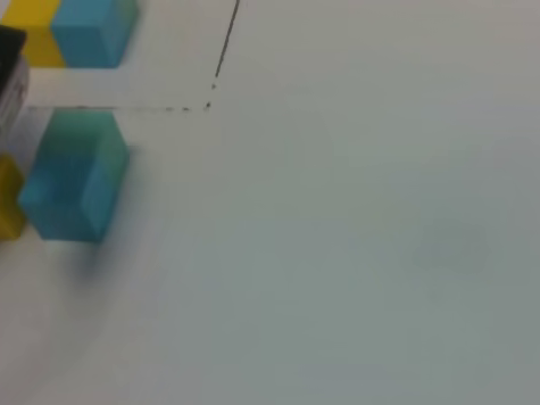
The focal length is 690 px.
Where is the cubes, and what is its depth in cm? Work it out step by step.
Pixel: (74, 183)
Opposite edges: (56, 239), (93, 110)
Apparent size = sqrt((93 - 56)**2 + (239 - 110)**2) = 134 px
Actual size ~ 9.0 cm
Distance from the camera = focal length * actual size / apparent size = 690 * 9.0 / 134 = 46.3 cm
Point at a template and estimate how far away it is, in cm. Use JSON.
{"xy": [84, 25], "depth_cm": 50.9}
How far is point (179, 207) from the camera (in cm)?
45.4
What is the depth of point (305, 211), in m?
0.450
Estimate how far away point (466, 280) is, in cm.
41.5
